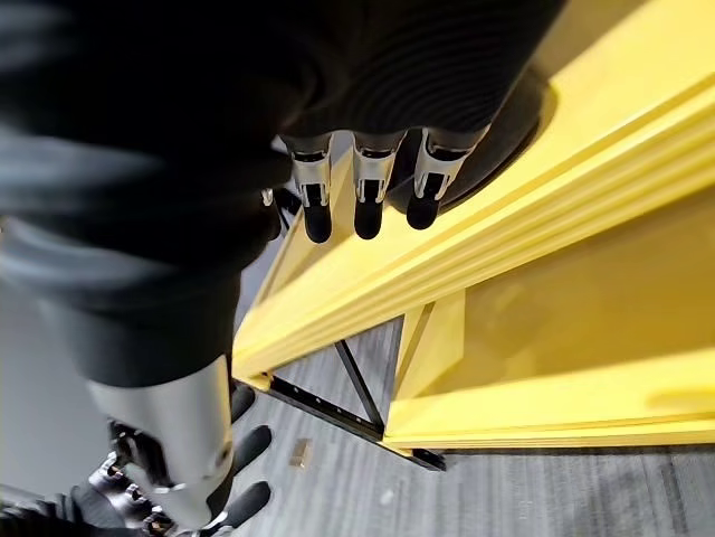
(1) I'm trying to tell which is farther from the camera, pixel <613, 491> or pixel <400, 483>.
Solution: pixel <400, 483>
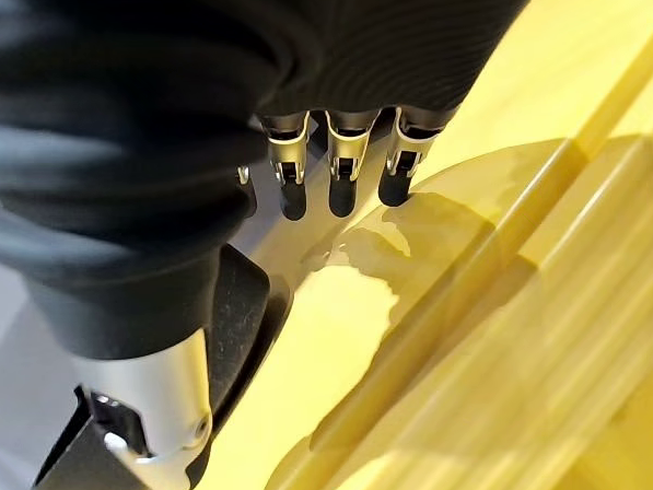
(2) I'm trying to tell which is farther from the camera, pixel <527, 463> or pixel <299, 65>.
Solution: pixel <527, 463>
